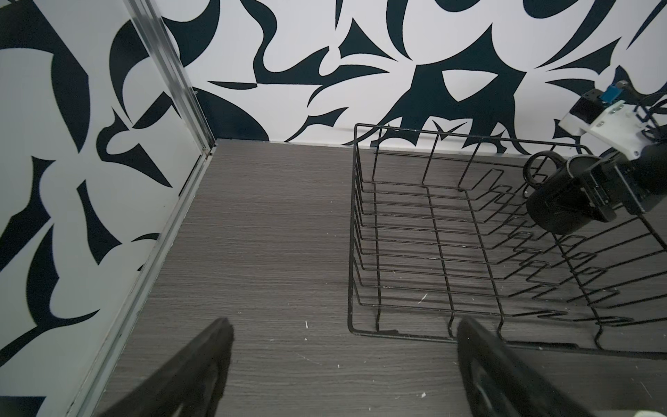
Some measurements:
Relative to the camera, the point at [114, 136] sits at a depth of 33.9cm.
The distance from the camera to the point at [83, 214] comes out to 29.9cm.
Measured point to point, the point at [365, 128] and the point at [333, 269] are 32.2cm apart.
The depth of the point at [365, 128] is 55.0cm.
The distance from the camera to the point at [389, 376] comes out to 30.6cm.
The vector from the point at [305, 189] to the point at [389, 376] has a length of 32.4cm.
